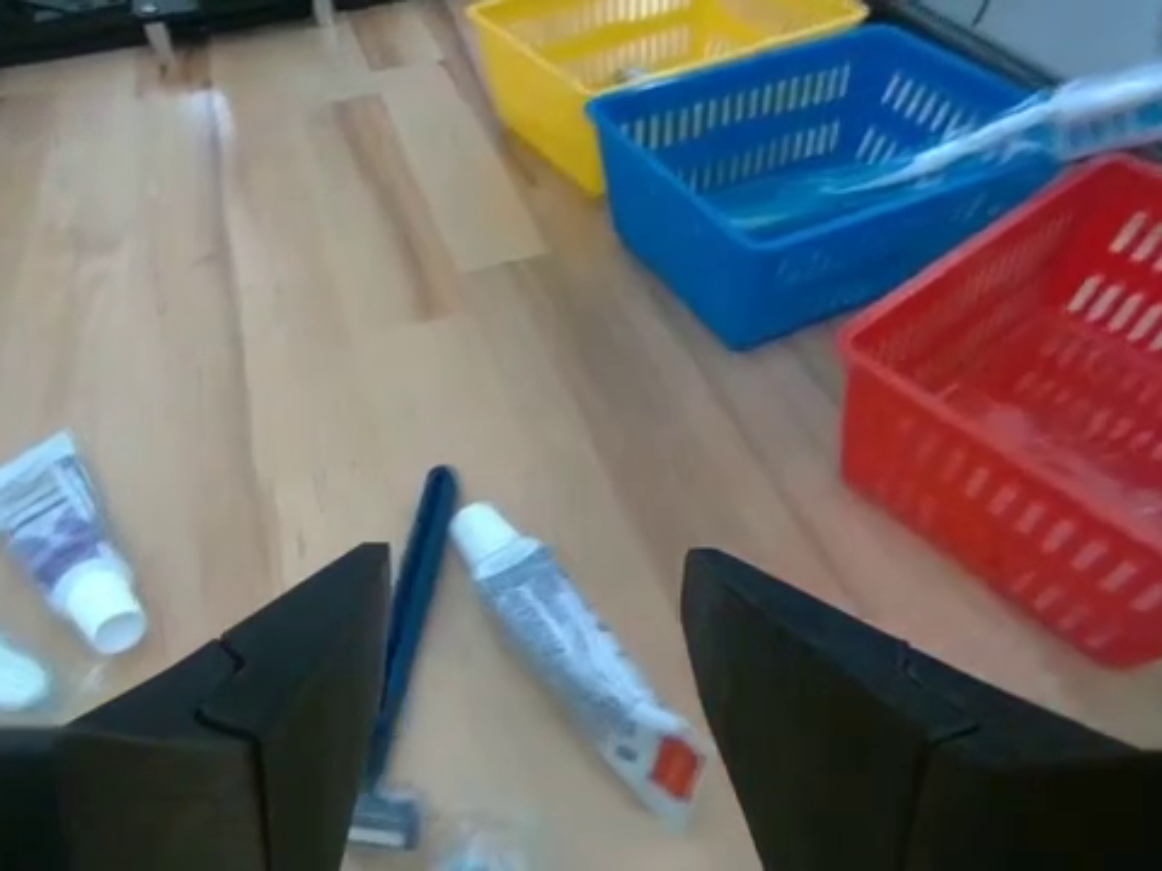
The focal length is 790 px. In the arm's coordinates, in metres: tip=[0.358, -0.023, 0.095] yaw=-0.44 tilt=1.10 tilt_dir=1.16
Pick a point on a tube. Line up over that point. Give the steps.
Tube: at (654, 751)
Spot straight below the gripper: (553, 821)
Error right in the picture ~ 0.023 m
Error up in the picture ~ 0.008 m
Picture right, in the arm's axes = (cos(yaw), sin(yaw)) = (cos(-0.44), sin(-0.44)) = (0.905, -0.426)
Picture up, in the arm's axes = (-sin(yaw), cos(yaw)) = (0.426, 0.905)
Move = error right * picture right + error up * picture up = 0.023 * (0.905, -0.426) + 0.008 * (0.426, 0.905) = (0.024, -0.003) m
New position = tip + move = (0.358, -0.023) + (0.024, -0.003) = (0.382, -0.026) m
Distance to move = sqrt(0.024**2 + (-0.003)**2) = 0.024 m
Lined up already (within 0.02 m)? 0.024 >= 0.02, so no
